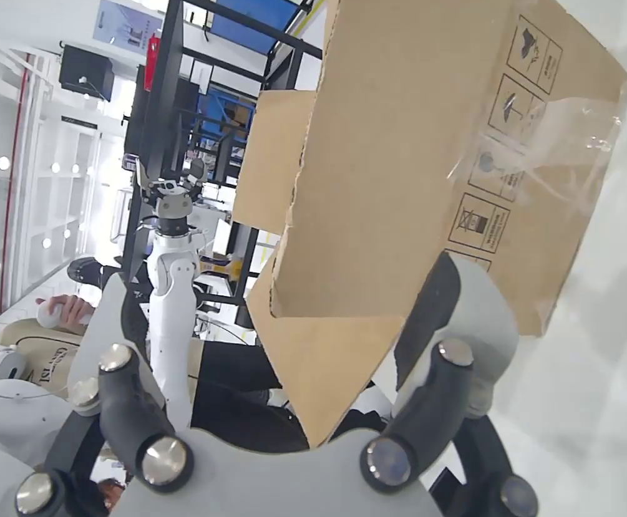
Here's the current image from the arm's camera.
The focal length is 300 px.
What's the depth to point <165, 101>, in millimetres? 799 millimetres
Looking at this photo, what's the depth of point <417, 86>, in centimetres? 14.7 centimetres
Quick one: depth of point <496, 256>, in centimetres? 22.9 centimetres
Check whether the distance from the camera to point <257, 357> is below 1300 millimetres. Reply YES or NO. YES
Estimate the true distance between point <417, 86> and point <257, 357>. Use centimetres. 98.1 centimetres
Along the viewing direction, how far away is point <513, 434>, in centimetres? 29.8 centimetres
